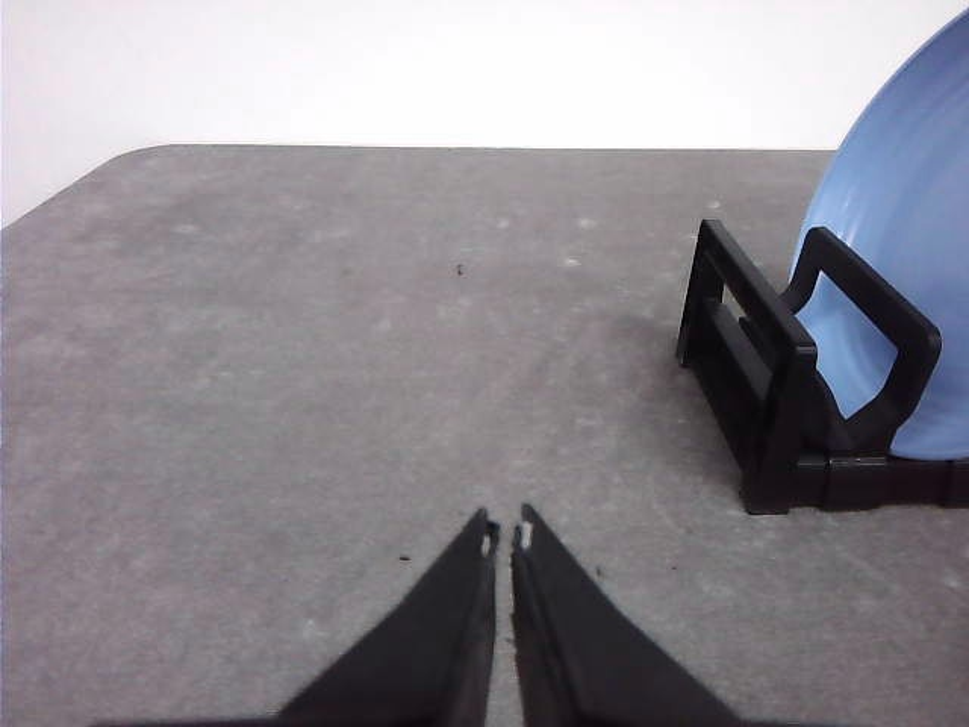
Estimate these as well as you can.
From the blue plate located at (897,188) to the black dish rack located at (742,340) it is 117 mm.
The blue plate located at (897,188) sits 342 mm from the camera.
